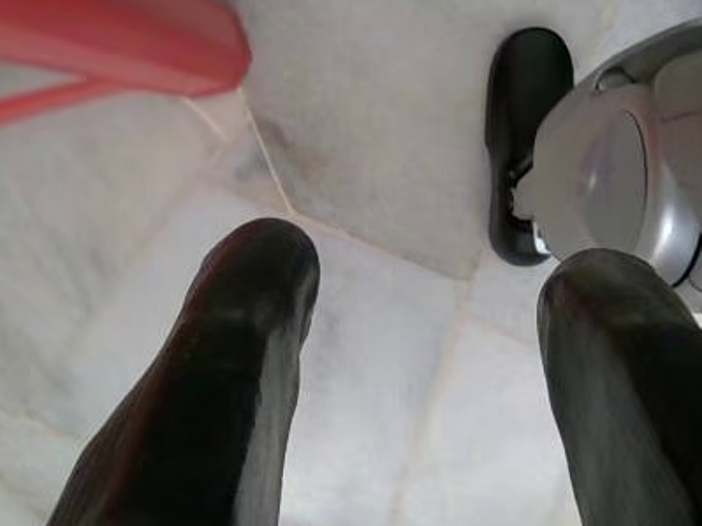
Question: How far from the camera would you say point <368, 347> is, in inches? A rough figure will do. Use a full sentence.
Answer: In this image, the depth of point <368, 347> is roughly 26 in.

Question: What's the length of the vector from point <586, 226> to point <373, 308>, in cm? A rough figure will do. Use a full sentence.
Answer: The segment joining point <586, 226> and point <373, 308> has a length of 37 cm.

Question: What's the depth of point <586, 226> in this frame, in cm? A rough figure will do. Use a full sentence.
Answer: The distance from the camera to point <586, 226> is 30 cm.

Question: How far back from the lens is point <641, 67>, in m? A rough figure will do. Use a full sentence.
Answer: The z-distance from the camera to point <641, 67> is 0.26 m.

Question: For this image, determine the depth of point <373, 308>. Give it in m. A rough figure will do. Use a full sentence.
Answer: The estimated depth of point <373, 308> from the camera is 0.66 m.

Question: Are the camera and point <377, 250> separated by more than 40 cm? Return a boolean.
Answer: true

